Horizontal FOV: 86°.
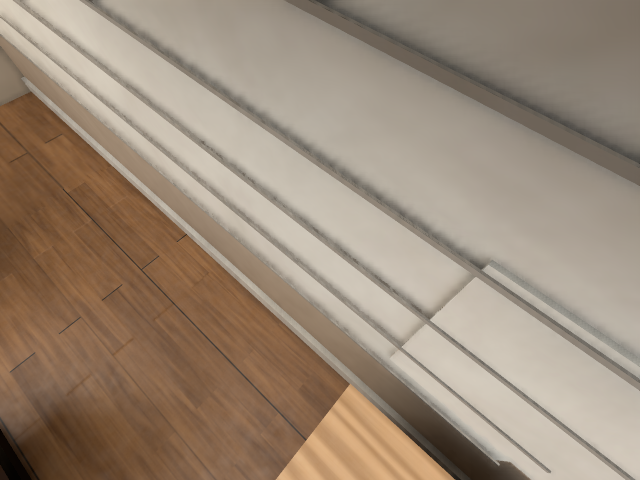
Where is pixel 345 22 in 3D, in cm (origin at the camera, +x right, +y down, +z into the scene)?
(2.5, -21.5, 34.0)

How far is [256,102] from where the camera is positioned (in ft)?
1.885

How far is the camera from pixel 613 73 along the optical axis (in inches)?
9.44

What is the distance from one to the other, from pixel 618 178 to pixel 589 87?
3.19 inches

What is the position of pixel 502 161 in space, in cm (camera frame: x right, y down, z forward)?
(18.0, -7.8, 34.1)

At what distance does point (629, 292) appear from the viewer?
0.341 m

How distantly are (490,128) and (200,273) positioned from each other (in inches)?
78.49

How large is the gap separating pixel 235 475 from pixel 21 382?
1195 mm

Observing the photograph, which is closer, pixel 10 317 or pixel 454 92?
pixel 454 92

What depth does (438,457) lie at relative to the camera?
5.106 ft

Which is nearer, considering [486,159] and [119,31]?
[486,159]

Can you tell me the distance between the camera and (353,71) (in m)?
0.393

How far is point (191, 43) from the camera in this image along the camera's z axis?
0.591 m

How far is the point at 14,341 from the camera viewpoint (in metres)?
1.853

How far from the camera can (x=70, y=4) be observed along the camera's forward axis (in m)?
0.856

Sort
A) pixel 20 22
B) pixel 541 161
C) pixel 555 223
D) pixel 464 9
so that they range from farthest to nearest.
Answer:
pixel 20 22 > pixel 555 223 > pixel 541 161 > pixel 464 9

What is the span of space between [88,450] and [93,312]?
2.267ft

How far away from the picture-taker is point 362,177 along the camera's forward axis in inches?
20.19

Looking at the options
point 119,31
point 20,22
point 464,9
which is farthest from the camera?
point 20,22

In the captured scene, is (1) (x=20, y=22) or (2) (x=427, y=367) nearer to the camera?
(2) (x=427, y=367)

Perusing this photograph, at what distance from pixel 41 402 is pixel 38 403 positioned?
1.4 cm

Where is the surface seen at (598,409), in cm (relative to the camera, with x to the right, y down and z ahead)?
(38.6, 23.5, 47.9)

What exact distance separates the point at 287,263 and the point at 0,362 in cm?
182.5
